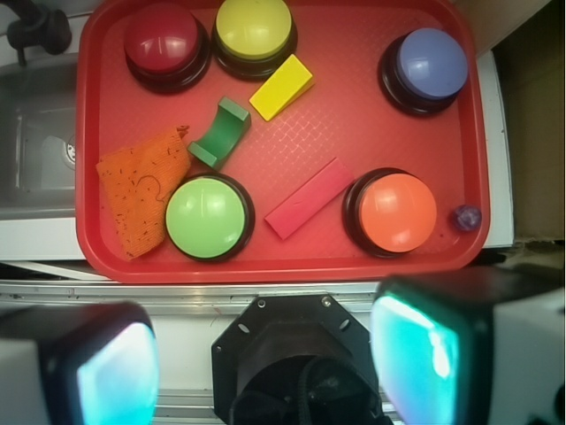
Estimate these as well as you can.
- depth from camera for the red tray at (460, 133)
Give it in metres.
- Measured from the camera, the red tray at (460, 133) is 0.297 m away.
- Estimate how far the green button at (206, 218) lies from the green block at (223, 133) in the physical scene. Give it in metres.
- From the green block at (223, 133) to the green button at (206, 218) it is 0.085 m.
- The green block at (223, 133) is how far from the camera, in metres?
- The camera sees the green block at (223, 133) at a depth of 0.279 m.
